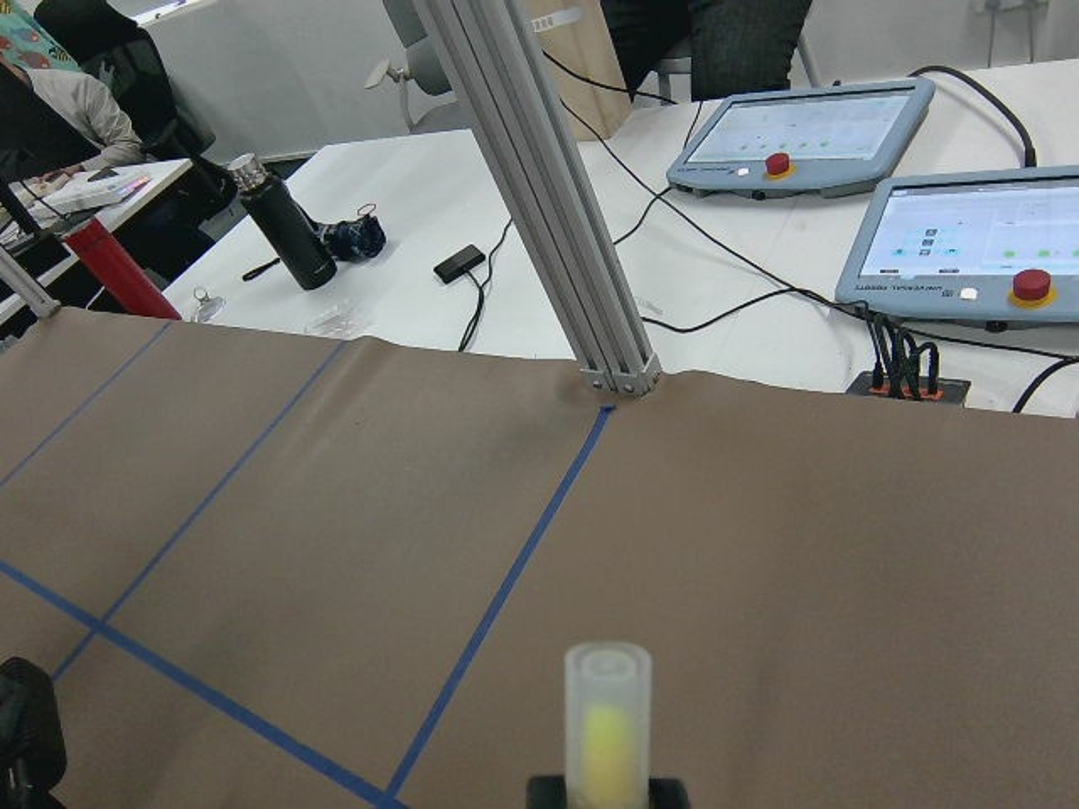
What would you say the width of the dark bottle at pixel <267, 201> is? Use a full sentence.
The dark bottle at pixel <267, 201> is approximately 7 centimetres in width.

